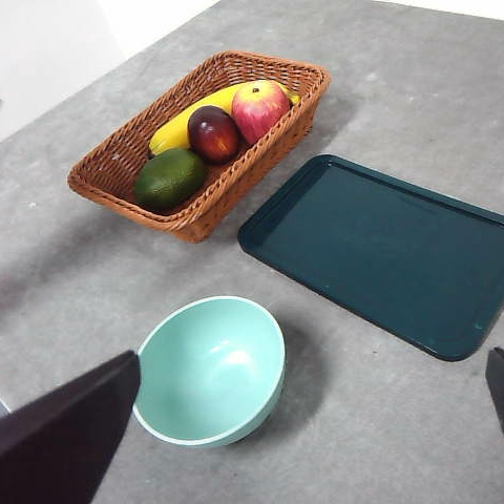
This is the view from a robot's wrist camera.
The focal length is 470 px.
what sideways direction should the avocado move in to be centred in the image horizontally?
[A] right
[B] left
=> [A] right
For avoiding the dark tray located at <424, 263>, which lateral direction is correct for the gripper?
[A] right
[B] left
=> [B] left
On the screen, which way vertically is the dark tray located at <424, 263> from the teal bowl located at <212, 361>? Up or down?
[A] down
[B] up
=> [B] up
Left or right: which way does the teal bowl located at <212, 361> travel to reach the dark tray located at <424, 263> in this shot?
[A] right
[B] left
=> [A] right
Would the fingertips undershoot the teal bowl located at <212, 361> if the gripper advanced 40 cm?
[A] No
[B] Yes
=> [A] No
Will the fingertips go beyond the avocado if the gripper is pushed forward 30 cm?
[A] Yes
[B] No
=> [B] No
